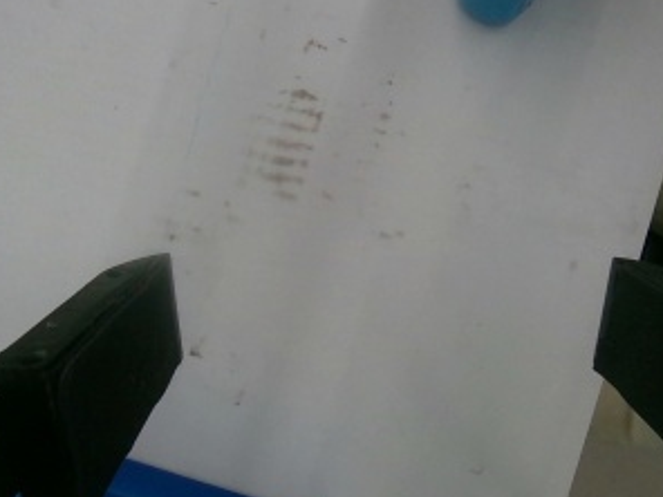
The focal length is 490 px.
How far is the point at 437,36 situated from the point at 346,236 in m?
0.142

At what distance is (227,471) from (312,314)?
0.379 feet

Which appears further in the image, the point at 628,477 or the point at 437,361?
the point at 628,477

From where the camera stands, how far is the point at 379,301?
12.28 inches

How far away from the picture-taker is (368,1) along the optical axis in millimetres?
313

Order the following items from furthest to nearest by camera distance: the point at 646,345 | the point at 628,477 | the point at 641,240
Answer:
the point at 628,477 → the point at 641,240 → the point at 646,345

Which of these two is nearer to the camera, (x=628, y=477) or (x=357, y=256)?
(x=357, y=256)

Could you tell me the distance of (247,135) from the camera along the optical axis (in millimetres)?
315

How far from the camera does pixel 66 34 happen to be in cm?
31.9

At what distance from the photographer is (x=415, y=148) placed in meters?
0.312

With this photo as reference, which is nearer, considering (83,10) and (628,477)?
(83,10)

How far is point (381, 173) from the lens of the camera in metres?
0.312

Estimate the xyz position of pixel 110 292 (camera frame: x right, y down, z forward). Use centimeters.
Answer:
(-3.4, 0.7, 7.5)

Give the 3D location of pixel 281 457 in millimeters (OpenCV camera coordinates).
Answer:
(-32, 135, 314)

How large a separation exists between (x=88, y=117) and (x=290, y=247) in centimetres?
15.8

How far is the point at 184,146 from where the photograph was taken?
316 mm

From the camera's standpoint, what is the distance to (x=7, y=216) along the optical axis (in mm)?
320

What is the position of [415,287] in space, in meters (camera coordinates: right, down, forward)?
(0.054, 0.025, 0.311)

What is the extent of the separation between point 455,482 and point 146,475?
19.6 centimetres

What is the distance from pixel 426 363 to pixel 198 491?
16.5 centimetres

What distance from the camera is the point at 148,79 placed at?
31.7 centimetres

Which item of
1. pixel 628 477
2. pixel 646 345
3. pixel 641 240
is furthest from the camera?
pixel 628 477

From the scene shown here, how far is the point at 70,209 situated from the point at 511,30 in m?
0.310
